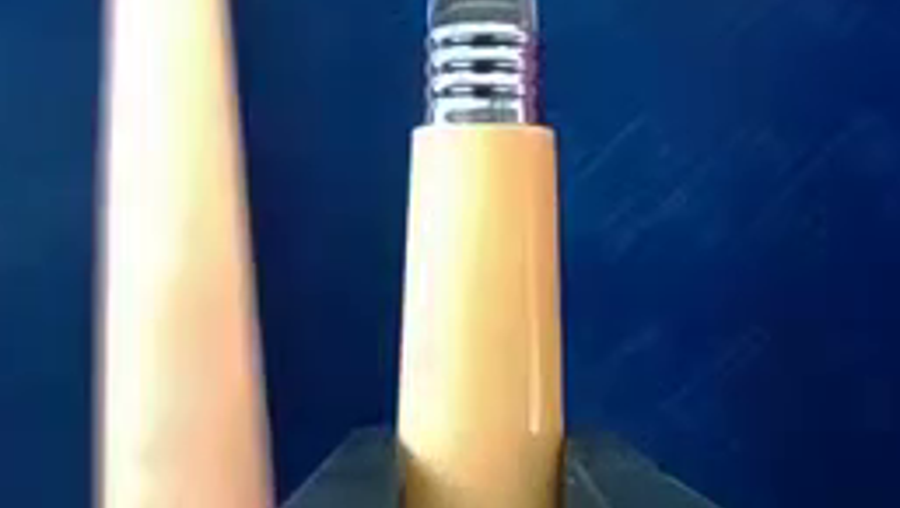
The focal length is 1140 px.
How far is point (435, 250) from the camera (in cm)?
10.5
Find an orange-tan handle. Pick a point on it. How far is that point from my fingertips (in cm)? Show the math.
Where the fingertips would meet: pixel (491, 484), depth ~ 11.0 cm
Orange-tan handle: pixel (180, 334), depth ~ 11.4 cm
Forward = object depth - fingertip depth = 11.4 - 11.0 = 0.4 cm
Right of the fingertips ~ -3.1 cm
Down from the fingertips ~ -1.4 cm
Distance = sqrt(forward**2 + right**2 + down**2) = sqrt(0.4**2 + (-3.1)**2 + (-1.4)**2) = 3.4 cm
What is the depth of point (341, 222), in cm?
12.4
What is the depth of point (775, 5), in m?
0.12
